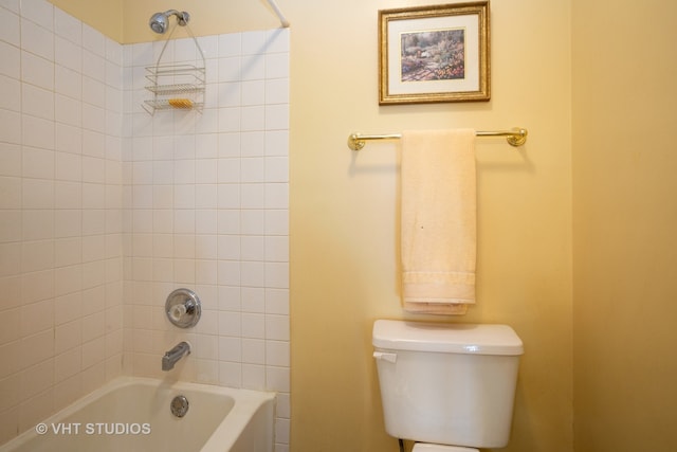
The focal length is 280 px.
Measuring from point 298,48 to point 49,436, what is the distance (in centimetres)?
164

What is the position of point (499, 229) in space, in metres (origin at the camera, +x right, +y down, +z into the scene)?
(0.58, 0.01, 1.02)

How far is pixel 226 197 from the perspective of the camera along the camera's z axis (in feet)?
3.82

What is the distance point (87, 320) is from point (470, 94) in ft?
5.53

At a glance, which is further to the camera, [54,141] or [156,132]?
[156,132]

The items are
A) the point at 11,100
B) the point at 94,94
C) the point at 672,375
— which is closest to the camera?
the point at 672,375

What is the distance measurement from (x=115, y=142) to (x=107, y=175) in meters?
0.15

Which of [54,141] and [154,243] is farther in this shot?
[154,243]

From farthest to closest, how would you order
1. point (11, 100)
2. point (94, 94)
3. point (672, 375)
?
point (94, 94) → point (11, 100) → point (672, 375)

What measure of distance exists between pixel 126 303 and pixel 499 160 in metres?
1.64

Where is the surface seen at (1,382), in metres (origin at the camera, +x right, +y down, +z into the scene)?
(-1.04, 0.48, 0.88)

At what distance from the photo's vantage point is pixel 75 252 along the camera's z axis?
42.3 inches

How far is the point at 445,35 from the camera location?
100 centimetres

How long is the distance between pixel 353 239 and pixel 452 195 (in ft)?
1.26

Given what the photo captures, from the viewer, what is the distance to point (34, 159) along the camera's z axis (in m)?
0.95

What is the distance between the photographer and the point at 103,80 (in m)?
1.17

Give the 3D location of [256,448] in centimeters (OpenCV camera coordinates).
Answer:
(-30, 80, 103)

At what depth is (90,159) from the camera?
3.69 ft

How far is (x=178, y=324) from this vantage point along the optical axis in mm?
1197

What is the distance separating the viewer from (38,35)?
96cm

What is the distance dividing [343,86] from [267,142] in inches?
14.4

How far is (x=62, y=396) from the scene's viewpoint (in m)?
1.04

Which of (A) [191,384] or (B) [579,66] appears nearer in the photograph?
(B) [579,66]
